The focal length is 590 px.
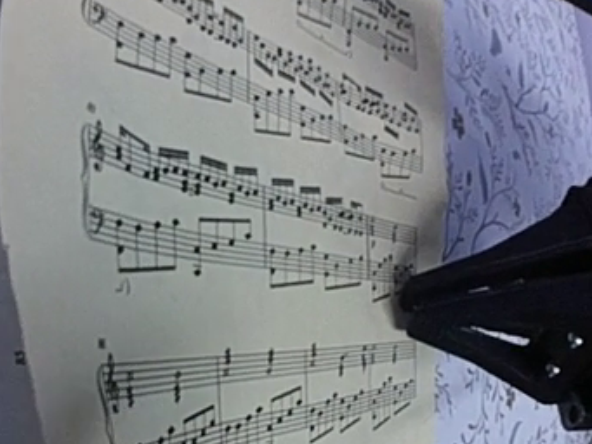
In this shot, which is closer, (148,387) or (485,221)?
(148,387)

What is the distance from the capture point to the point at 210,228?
0.151 m

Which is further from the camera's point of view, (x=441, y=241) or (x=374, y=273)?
(x=441, y=241)

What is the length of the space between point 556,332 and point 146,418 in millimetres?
162

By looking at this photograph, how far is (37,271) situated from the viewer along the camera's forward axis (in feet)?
0.354

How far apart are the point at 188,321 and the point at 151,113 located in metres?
0.051

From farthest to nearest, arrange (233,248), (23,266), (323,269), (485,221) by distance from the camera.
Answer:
(485,221)
(323,269)
(233,248)
(23,266)

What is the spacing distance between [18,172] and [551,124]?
50.0cm

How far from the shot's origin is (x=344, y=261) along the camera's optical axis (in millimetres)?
201

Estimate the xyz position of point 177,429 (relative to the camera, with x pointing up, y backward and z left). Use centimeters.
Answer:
(-4.9, -13.3, 2.8)

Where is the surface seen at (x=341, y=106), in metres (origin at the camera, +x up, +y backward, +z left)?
(0.041, -0.210, -0.016)

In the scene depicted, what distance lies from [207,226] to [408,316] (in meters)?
0.113

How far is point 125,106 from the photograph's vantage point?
133 millimetres

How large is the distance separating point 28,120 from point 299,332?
0.333 ft

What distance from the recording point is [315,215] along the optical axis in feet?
0.621

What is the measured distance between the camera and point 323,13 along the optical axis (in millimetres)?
209

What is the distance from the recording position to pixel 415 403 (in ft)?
0.769

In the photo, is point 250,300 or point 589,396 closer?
point 250,300

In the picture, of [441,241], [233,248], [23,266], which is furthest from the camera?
[441,241]

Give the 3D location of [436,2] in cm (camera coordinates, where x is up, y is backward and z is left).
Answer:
(12.0, -30.2, -7.6)

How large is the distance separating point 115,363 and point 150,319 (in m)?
0.014

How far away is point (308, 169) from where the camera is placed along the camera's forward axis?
18.9cm

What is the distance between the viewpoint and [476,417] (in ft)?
0.951
